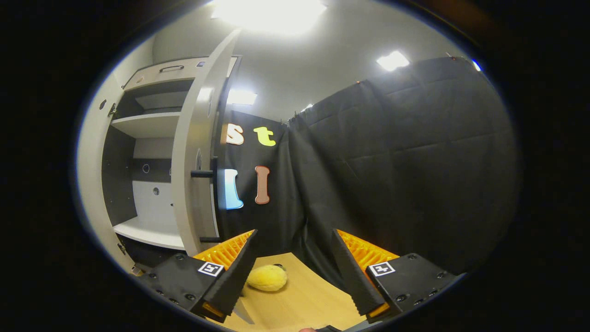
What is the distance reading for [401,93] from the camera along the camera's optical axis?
1.811ft

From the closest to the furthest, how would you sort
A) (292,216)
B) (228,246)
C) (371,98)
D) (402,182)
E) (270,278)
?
(228,246)
(270,278)
(402,182)
(371,98)
(292,216)

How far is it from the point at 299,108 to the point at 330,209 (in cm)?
113.0

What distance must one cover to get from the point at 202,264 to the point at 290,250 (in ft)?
3.791

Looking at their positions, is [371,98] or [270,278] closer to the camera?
[270,278]

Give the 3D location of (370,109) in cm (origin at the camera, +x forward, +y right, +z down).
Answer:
(72.5, 45.5, -41.4)

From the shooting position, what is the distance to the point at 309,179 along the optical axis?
1.075 meters

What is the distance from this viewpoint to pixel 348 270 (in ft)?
0.264

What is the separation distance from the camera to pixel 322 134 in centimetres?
100.8

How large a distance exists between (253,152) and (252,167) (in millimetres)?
125

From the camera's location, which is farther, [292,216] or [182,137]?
[292,216]

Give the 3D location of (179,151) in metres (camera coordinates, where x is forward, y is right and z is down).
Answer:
(0.114, -0.118, -0.021)

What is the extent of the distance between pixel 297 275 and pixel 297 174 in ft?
2.666

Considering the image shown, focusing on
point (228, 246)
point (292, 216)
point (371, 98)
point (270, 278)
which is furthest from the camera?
point (292, 216)

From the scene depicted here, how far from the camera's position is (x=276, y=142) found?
3.936 ft

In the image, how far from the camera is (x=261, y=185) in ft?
3.177

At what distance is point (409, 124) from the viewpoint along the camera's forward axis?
0.548m

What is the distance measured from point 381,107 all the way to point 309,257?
1276 millimetres

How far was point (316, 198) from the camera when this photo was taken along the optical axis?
1011mm

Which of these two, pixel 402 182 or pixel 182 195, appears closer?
pixel 182 195

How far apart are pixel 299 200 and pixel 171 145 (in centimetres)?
95.6

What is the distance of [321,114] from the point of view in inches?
39.85

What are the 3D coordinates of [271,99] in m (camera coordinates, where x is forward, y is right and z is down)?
(1.452, -0.266, -0.888)
